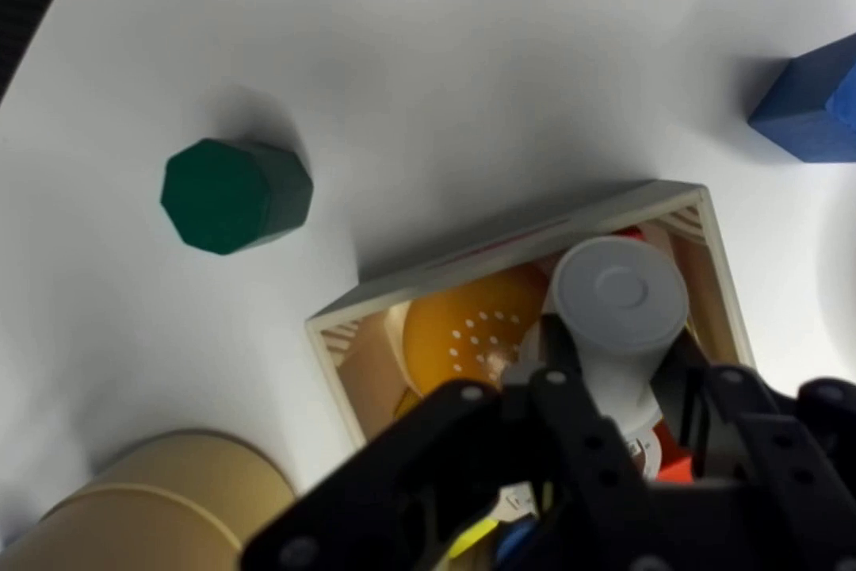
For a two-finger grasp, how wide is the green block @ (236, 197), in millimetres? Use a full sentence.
The true width of the green block @ (236, 197) is 37 millimetres.

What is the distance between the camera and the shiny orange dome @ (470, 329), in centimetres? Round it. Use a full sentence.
The camera is separated from the shiny orange dome @ (470, 329) by 22 centimetres.

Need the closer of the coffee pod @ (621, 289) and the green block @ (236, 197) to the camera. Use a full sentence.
In this photo, of the coffee pod @ (621, 289) and the green block @ (236, 197), the one closer to the camera is the coffee pod.

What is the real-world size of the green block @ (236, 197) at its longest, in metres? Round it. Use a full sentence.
From one end to the other, the green block @ (236, 197) is roughly 0.05 metres.

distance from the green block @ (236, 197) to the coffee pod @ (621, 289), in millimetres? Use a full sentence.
The vector from the green block @ (236, 197) to the coffee pod @ (621, 289) has a length of 126 millimetres.

